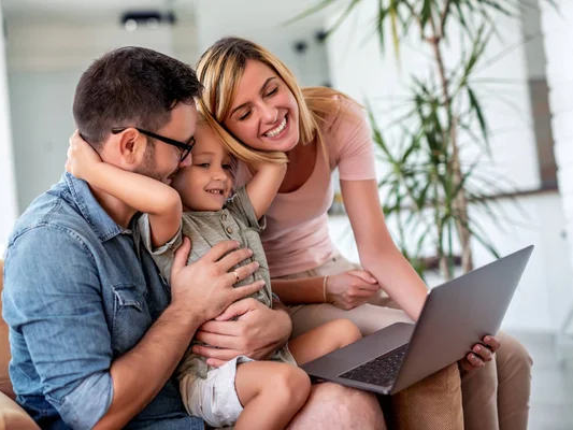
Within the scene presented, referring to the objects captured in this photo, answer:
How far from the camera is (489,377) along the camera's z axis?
163 centimetres

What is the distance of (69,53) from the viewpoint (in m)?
6.22

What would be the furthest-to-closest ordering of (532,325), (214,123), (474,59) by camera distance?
(532,325) > (474,59) > (214,123)

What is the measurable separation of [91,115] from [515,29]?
153 inches

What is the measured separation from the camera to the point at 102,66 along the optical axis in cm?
131

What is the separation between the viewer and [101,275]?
3.97ft

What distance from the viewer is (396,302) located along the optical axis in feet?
6.36

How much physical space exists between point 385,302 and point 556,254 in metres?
2.44

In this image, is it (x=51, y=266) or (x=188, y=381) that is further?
(x=188, y=381)

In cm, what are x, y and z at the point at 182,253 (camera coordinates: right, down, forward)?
(-22, 8, 140)

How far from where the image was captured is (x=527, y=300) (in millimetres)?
4146

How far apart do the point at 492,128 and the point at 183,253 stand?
3.64m

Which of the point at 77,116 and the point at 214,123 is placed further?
the point at 214,123

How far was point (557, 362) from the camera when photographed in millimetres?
3522

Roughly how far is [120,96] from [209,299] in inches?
16.9

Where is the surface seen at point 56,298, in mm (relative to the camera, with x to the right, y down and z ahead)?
(-383, 139, 1117)

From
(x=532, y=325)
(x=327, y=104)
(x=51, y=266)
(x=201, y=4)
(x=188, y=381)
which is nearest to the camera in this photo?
(x=51, y=266)

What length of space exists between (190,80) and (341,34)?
16.0 ft

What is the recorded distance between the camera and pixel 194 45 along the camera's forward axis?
20.6 feet

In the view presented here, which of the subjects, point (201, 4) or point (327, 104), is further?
point (201, 4)

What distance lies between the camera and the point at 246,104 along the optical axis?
1.64 m

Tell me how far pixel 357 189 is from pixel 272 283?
344 millimetres

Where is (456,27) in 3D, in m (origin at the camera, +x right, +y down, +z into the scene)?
(1.19, -1.32, 4.76)
